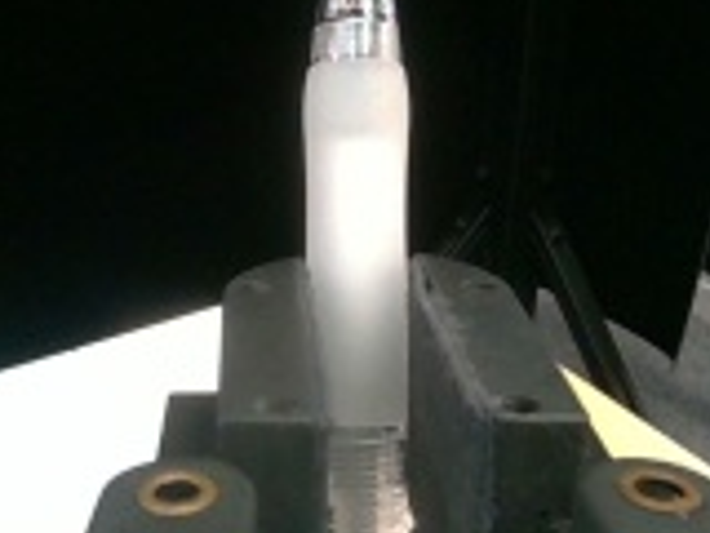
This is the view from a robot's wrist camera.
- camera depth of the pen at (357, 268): 9.2 cm.
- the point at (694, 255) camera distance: 120.0 cm.
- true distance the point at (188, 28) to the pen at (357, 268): 94.2 cm.
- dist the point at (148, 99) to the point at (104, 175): 9.0 cm.
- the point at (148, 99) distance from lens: 98.5 cm.
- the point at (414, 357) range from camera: 9.2 cm.
